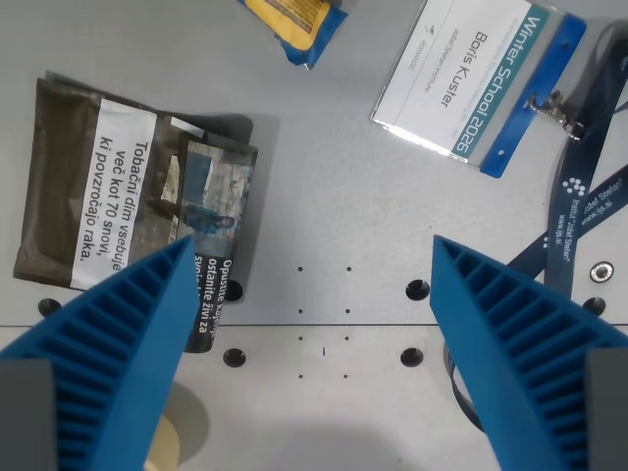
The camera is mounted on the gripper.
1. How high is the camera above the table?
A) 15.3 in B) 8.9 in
A) 15.3 in
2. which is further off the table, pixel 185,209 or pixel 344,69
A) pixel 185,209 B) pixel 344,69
A) pixel 185,209
